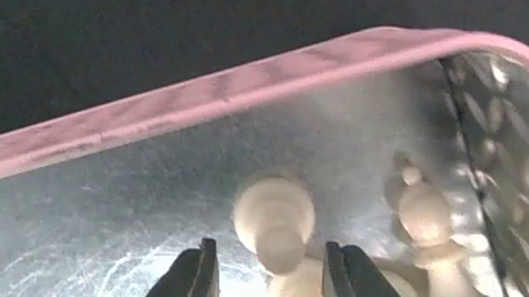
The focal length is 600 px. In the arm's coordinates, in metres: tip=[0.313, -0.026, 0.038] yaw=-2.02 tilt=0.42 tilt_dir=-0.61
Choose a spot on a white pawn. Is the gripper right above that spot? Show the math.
White pawn: at (272, 210)
Where the gripper would land: (264, 243)
Offset right in the picture ≈ 0.001 m
Offset up in the picture ≈ 0.005 m
Picture right, in the arm's axes = (cos(yaw), sin(yaw)) = (cos(-2.02), sin(-2.02)) = (-0.434, -0.901)
Picture up, in the arm's axes = (-sin(yaw), cos(yaw)) = (0.901, -0.434)
Move = offset right × picture right + offset up × picture up = 0.001 × (-0.434, -0.901) + 0.005 × (0.901, -0.434) = (0.004, -0.003) m
Target = tip + move = (0.313, -0.026) + (0.004, -0.003) = (0.317, -0.029) m
Length of the move = √(0.004² + (-0.003)²) = 0.005 m
Lined up (within 0.02 m)? 0.005 < 0.02, so yes
